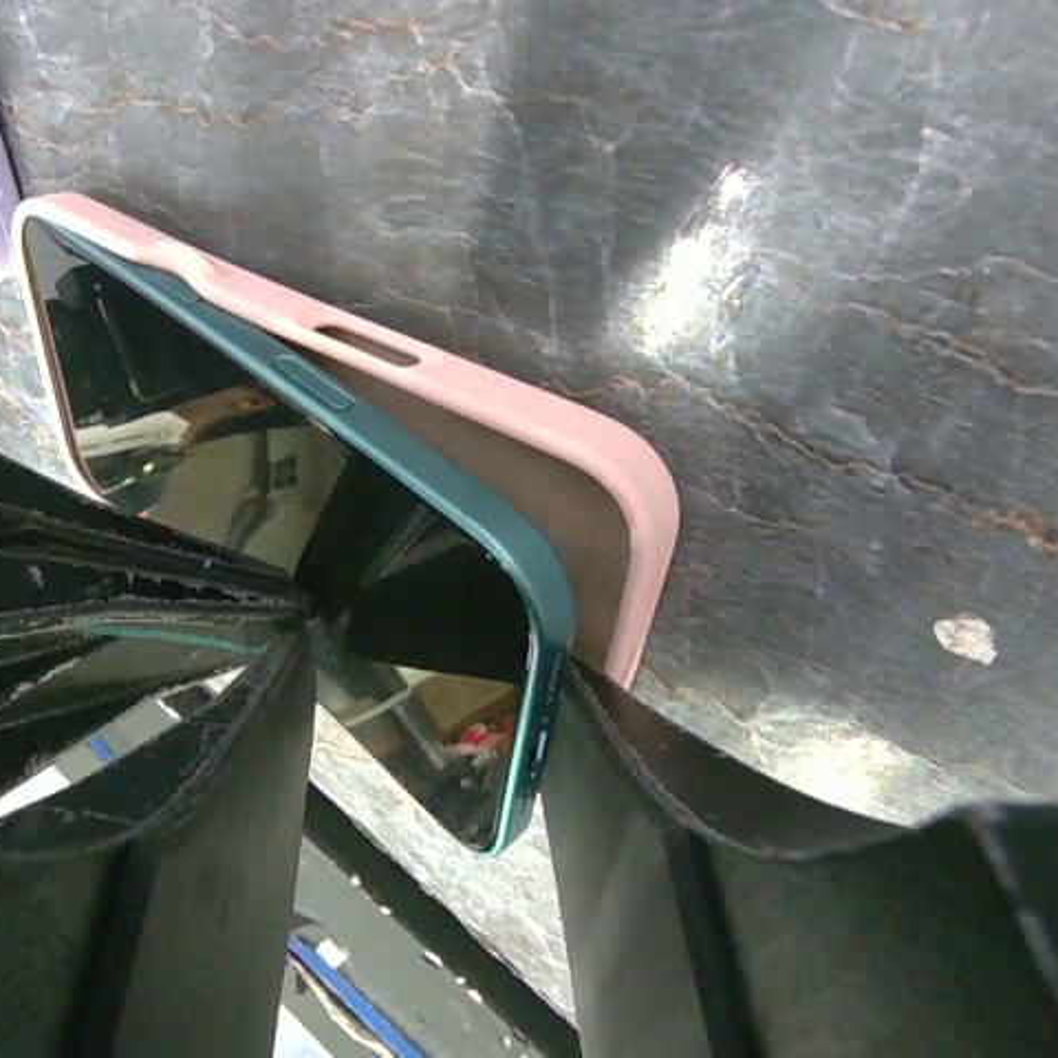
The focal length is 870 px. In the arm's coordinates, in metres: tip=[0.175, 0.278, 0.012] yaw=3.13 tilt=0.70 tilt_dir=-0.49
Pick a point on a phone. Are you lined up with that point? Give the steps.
Phone: at (391, 538)
Where the gripper would land if lowered straight down: (427, 651)
Gap right in the picture ≈ -0.002 m
Gap up in the picture ≈ 0.025 m
Picture right, in the arm's axes = (cos(yaw), sin(yaw)) = (cos(3.13), sin(3.13)) = (-1.000, 0.012)
Picture up, in the arm's axes = (-sin(yaw), cos(yaw)) = (-0.012, -1.000)
Move = gap right * picture right + gap up * picture up = -0.002 * (-1.000, 0.012) + 0.025 * (-0.012, -1.000) = (0.002, -0.025) m
Goal = tip + move = (0.175, 0.278) + (0.002, -0.025) = (0.177, 0.253) m
Length of the move = sqrt(0.002^2 + (-0.025)^2) = 0.025 m
Lined up (within 0.02 m)? 0.025 >= 0.02, so no
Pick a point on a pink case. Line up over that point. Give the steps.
Pink case: at (435, 391)
Where the gripper would land if lowered straight down: (427, 651)
Gap right in the picture ≈ 0.000 m
Gap up in the picture ≈ 0.047 m
Picture right, in the arm's axes = (cos(yaw), sin(yaw)) = (cos(3.13), sin(3.13)) = (-1.000, 0.012)
Picture up, in the arm's axes = (-sin(yaw), cos(yaw)) = (-0.012, -1.000)
Move = gap right * picture right + gap up * picture up = 0.000 * (-1.000, 0.012) + 0.047 * (-0.012, -1.000) = (-0.001, -0.047) m
Goal = tip + move = (0.175, 0.278) + (-0.001, -0.047) = (0.174, 0.231) m
Length of the move = sqrt((-0.001)^2 + (-0.047)^2) = 0.047 m
Lined up to begin with (within 0.02 m)? 0.047 >= 0.02, so no
